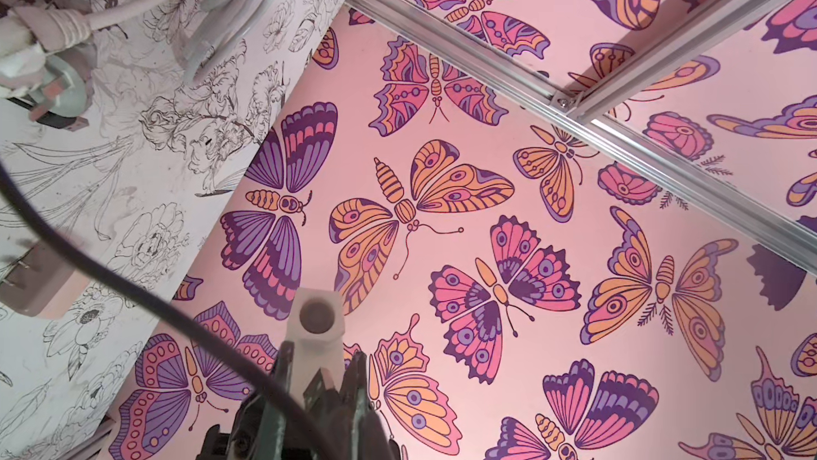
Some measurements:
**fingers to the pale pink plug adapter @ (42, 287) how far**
10.8 in

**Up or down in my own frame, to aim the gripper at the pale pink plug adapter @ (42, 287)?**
down

